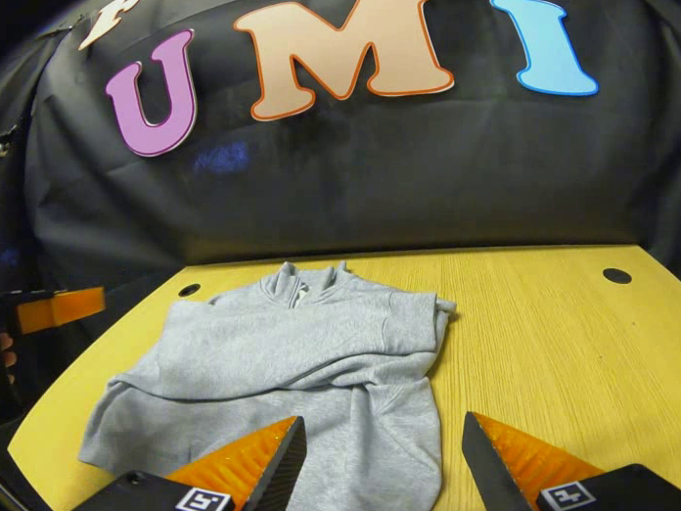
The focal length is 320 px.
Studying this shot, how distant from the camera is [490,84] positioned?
0.436 meters

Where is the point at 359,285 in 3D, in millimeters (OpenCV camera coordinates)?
(29, 51, 476)

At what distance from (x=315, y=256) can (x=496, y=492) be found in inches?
25.31

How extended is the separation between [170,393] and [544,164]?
0.705 m

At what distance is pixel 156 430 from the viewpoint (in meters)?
0.255

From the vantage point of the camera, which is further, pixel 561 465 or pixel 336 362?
pixel 336 362

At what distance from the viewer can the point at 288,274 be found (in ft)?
1.833

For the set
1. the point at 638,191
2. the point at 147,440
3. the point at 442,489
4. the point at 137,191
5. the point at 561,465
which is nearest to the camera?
the point at 561,465

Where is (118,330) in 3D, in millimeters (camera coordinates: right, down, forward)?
(-504, 165, 554)

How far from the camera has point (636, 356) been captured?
0.218 m

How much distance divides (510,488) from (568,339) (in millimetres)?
308

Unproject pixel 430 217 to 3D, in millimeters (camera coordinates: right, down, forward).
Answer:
(166, -83, 571)

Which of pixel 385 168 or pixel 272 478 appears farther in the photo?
pixel 385 168

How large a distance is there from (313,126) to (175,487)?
0.598 metres

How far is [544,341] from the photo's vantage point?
293 millimetres

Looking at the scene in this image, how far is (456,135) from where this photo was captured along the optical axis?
49.4cm

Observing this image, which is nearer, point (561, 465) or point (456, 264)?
point (561, 465)

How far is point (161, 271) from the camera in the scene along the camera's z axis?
773mm

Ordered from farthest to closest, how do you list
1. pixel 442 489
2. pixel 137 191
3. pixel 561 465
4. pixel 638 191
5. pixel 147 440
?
pixel 137 191 → pixel 638 191 → pixel 147 440 → pixel 442 489 → pixel 561 465

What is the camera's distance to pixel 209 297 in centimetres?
61.2

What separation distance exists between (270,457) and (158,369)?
0.344 m

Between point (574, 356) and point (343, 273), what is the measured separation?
0.366 meters

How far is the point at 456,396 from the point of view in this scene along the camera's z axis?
257mm
